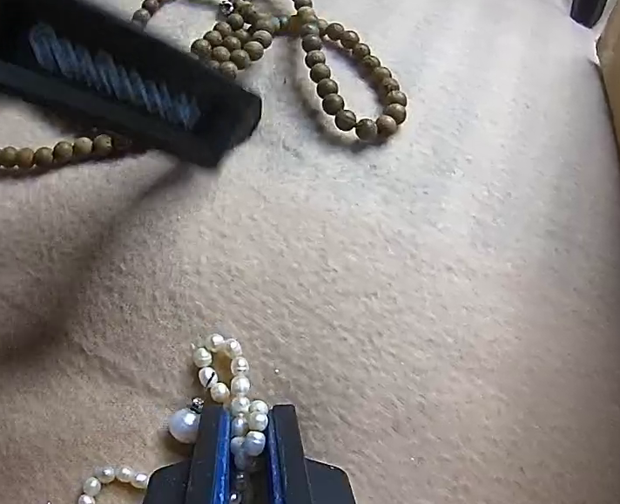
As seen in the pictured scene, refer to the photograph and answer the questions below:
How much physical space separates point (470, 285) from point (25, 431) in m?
0.119

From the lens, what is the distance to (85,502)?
10.4cm

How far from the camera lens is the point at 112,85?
7.9cm

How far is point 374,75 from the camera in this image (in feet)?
0.565

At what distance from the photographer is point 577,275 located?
0.465 feet

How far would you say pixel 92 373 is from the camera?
0.120 meters

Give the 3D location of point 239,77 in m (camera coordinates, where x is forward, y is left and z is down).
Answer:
(0.171, 0.023, -0.058)

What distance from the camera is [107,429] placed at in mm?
114

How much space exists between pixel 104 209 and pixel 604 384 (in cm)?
14.6

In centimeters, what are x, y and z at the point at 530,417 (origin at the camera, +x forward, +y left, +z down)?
(12.1, -5.6, 4.0)

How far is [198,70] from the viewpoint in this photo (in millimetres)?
91

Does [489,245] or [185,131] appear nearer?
[185,131]

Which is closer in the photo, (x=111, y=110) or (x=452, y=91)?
(x=111, y=110)

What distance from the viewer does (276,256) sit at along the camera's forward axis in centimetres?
13.9

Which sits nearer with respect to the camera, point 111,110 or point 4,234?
point 111,110

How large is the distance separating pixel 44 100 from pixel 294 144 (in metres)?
0.094

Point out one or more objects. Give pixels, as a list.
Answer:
- pearl strand [237, 401]

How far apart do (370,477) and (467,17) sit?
177 mm
